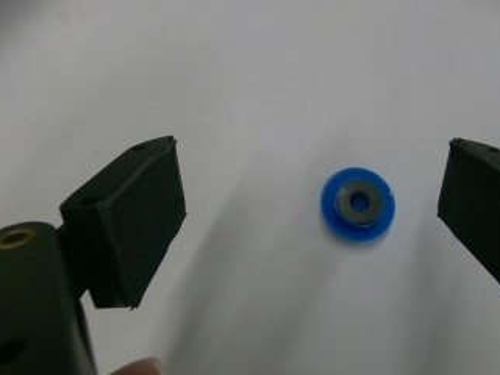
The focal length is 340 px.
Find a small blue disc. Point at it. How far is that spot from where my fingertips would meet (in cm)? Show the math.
Where the fingertips would meet: at (307, 172), depth ≈ 10.8 cm
Small blue disc: at (357, 202), depth ≈ 13.2 cm
Forward = object depth - fingertip depth = 13.2 - 10.8 = 2.4 cm
Right of the fingertips ≈ 2.1 cm
Down from the fingertips ≈ 1.0 cm
Distance = √(forward² + right² + down²) = √(2.4² + 2.1² + 1.0²) = 3.3 cm
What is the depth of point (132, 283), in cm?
7.5
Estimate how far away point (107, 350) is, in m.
0.12
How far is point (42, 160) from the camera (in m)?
0.13
